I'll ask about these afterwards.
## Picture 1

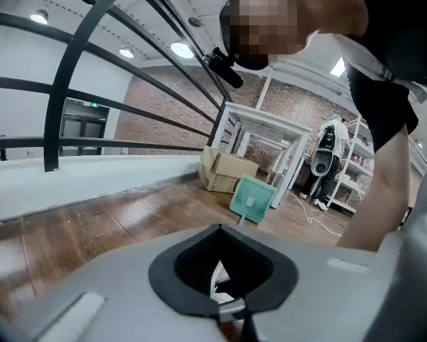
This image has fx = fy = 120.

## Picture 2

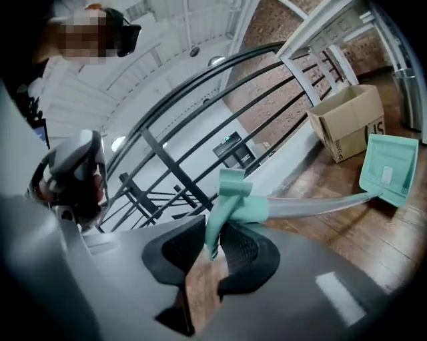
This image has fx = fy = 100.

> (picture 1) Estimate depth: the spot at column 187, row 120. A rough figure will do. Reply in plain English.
It's roughly 3.3 m from the lens.
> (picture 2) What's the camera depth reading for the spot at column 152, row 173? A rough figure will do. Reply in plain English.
Roughly 5.0 m.
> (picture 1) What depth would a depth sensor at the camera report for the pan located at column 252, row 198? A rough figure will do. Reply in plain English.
Estimated at 0.7 m.
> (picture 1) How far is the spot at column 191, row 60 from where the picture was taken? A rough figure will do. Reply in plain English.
Its depth is about 3.0 m.
